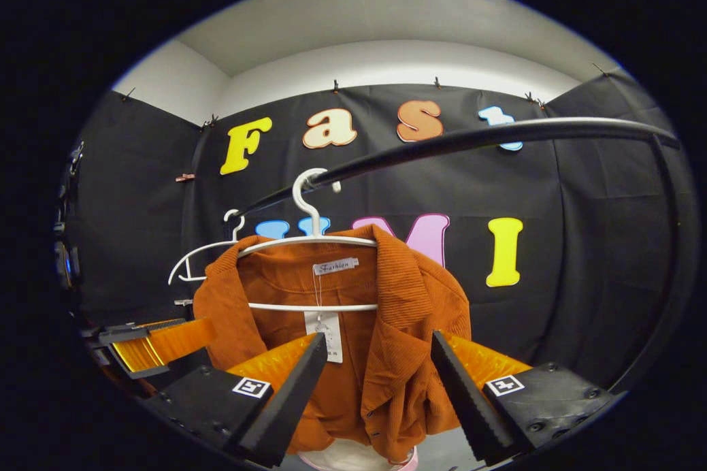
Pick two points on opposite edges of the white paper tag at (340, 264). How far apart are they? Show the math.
Actual size ≈ 5.9 cm
Opposite edges: (313, 270), (358, 261)
Size in pixels = √((358 − 313)² + (270 − 261)²) = 46 px
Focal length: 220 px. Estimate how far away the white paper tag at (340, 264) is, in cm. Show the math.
Distance from the camera = focal length × actual size / size in pixels = 220 × 5.9 / 46 = 28.2 cm
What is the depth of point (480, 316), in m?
0.740
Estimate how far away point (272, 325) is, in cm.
26.7
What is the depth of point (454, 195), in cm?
76.7
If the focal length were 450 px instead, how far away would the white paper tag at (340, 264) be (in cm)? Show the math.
Distance from the camera = focal length × actual size / size in pixels = 450 × 5.9 / 46 = 57.7 cm
